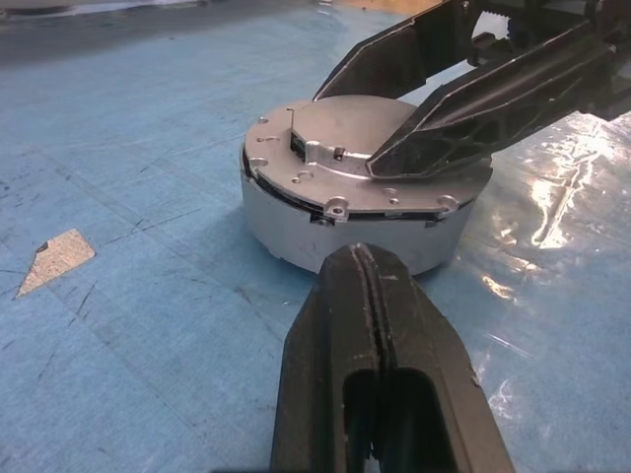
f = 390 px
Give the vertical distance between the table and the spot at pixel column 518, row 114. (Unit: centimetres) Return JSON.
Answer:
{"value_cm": 6.2}
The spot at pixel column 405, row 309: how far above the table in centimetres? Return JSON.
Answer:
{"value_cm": 5.0}
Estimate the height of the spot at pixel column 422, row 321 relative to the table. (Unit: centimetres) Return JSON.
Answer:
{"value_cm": 5.0}
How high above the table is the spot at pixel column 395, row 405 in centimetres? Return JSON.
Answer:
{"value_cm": 4.3}
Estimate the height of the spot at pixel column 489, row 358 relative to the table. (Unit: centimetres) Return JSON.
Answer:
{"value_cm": 0.0}
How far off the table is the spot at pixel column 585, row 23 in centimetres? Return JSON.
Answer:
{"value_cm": 8.4}
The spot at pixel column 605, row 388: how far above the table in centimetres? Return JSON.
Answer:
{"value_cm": 0.0}
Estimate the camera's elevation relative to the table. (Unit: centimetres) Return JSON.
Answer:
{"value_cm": 10.2}
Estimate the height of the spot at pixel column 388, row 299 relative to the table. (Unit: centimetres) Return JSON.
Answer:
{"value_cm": 4.9}
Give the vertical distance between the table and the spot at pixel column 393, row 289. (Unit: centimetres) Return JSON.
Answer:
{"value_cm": 4.9}
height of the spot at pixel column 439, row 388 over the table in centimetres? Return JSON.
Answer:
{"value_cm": 5.0}
